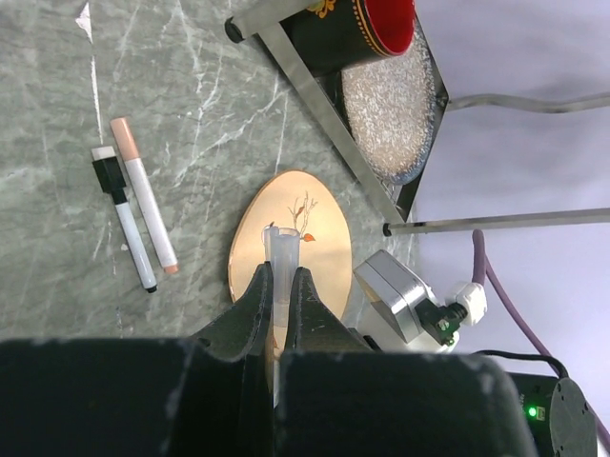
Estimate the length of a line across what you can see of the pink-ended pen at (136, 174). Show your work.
Physical size ≈ 12.2 cm
Endpoints: (117, 119), (172, 272)
Size in pixels = sqrt((172 - 117)^2 + (272 - 119)^2) = 163 px
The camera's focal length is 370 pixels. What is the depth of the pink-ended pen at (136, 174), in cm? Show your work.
Depth = focal length * physical size / size in pixels = 370 * 12.2 / 163 = 27.7 cm
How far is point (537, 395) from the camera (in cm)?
21.5
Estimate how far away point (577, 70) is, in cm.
60.9
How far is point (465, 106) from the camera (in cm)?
67.6
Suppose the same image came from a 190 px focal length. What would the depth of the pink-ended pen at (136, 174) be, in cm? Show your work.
Depth = focal length * physical size / size in pixels = 190 * 12.2 / 163 = 14.2 cm
